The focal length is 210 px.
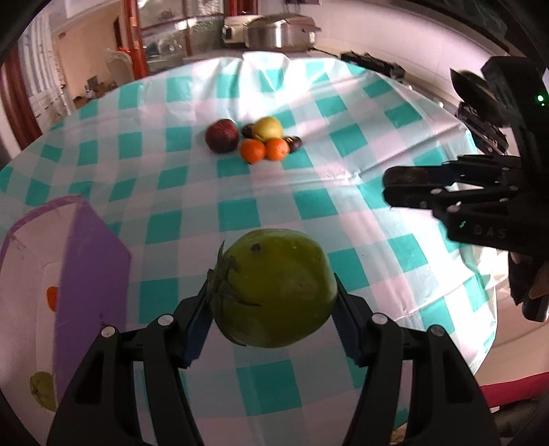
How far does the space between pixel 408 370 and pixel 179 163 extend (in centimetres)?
49.6

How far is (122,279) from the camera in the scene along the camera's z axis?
21.2cm

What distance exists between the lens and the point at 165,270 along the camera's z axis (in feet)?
0.787

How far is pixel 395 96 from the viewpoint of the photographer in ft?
0.988

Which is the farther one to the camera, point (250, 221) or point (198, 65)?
point (198, 65)

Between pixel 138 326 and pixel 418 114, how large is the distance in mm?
516

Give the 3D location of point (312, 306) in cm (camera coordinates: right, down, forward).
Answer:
(1.6, 3.3, 8.1)

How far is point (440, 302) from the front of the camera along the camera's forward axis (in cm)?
21.3

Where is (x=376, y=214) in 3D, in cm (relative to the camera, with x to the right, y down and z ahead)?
(16.1, -1.8, 30.4)

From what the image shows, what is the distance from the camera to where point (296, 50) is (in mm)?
732

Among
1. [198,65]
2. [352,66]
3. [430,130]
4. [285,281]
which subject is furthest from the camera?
[352,66]

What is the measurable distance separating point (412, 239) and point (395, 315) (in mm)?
127

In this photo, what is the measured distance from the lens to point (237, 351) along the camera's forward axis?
18.8cm

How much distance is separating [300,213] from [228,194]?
4.56 inches

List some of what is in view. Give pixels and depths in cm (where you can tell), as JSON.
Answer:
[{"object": "large green tomato", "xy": [274, 288], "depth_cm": 7.8}, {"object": "dark red apple", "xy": [222, 135], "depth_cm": 35.9}, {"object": "checked tablecloth", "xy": [343, 205], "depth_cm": 31.4}, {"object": "yellow apple", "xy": [268, 127], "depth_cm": 35.5}, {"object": "purple box", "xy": [69, 274]}, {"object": "steel cooker", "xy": [280, 33]}]

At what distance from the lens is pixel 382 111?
31.0 centimetres

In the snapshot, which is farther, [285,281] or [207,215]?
[207,215]

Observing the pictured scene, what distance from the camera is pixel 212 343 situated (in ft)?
0.630
